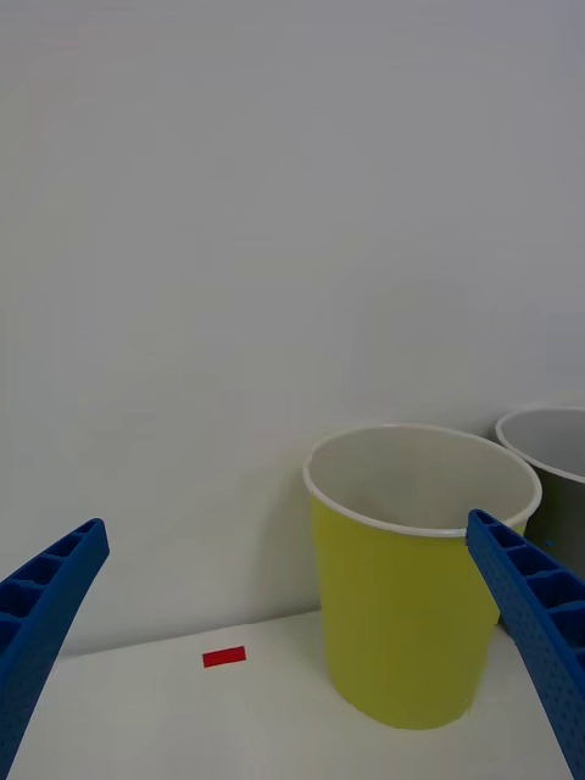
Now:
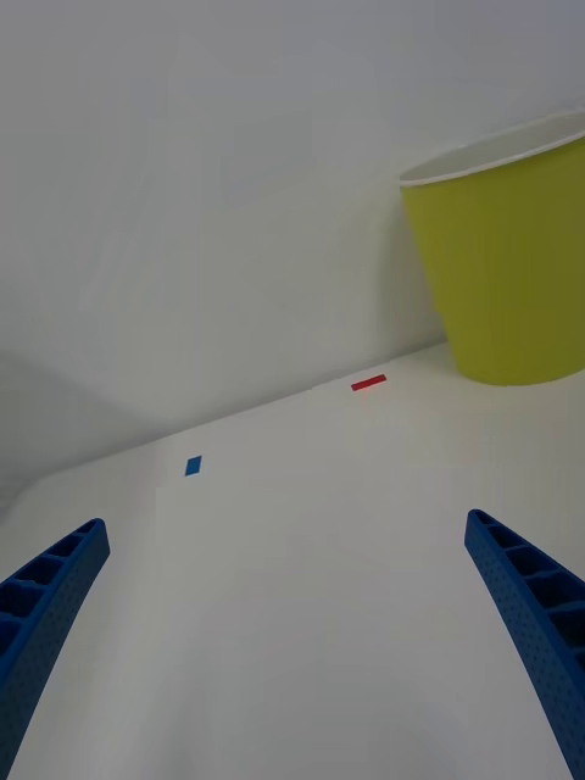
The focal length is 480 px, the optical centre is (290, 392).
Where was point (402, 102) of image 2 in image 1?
[326, 379]
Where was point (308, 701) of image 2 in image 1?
out of view
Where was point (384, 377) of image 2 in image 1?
[243, 652]
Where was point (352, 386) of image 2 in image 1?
[204, 657]
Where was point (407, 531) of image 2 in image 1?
out of view
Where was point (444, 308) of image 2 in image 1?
[326, 615]
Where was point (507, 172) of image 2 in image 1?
[425, 542]
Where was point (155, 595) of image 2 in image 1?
out of view
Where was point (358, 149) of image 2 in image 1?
[272, 410]
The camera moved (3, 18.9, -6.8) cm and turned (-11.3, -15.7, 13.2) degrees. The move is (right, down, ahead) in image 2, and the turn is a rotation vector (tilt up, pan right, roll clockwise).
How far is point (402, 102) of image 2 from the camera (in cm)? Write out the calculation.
Same point in image 1: (326, 379)
Lens distortion: small
With the camera's turn undone = (326, 379) rotated by (11.3, 15.7, -13.2) degrees = (451, 254)
Shift in y = 254 − 102 = 152 px
Pixels from centre = 254 − 392 = -138 px
Depth = (focal length × move down − pixels from centre × move ahead) ÷ shift = (480 × 18.9 − (-138) × (-6.8)) ÷ 152 = (9072 − 938.4) ÷ 152 = 8133.6 ÷ 152 = 53.5 cm
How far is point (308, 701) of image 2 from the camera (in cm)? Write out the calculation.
Same point in image 1: out of view, so can't triangulate
Depth by eye ≈ 29.5 cm
